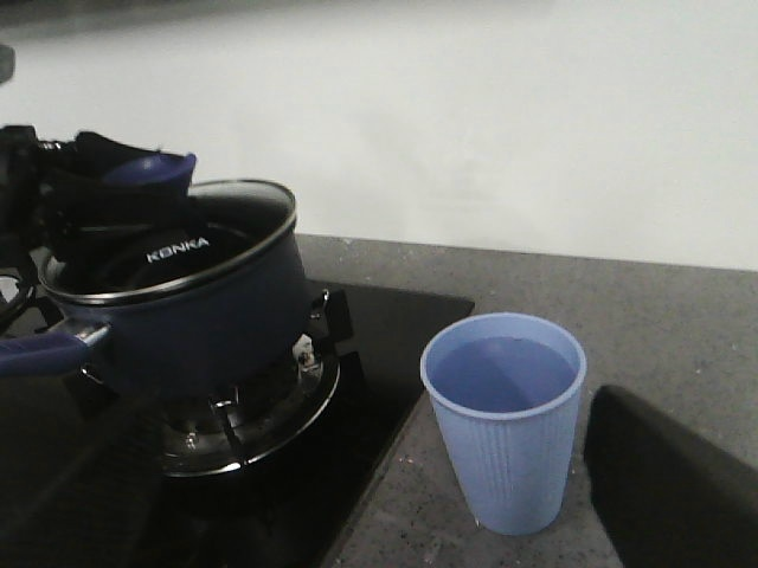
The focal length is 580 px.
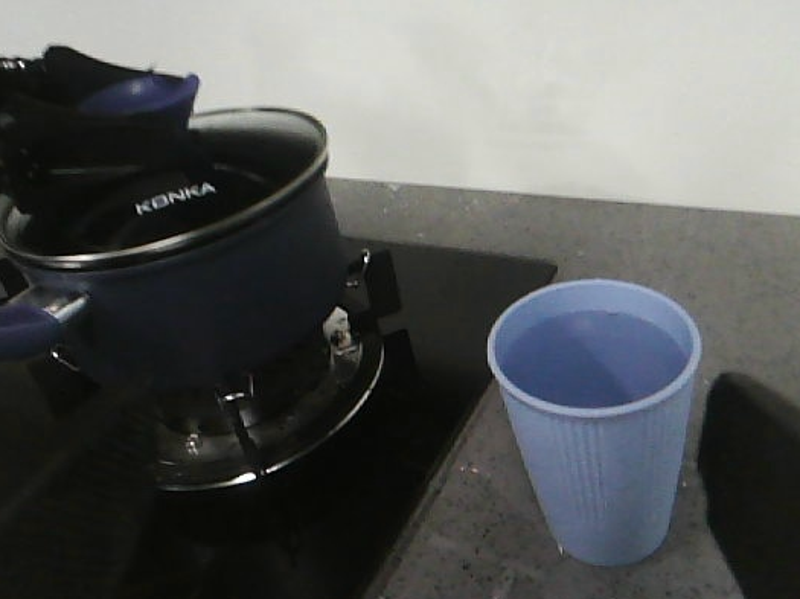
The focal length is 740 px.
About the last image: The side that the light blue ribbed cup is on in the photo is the right.
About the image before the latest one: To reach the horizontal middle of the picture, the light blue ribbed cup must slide left.
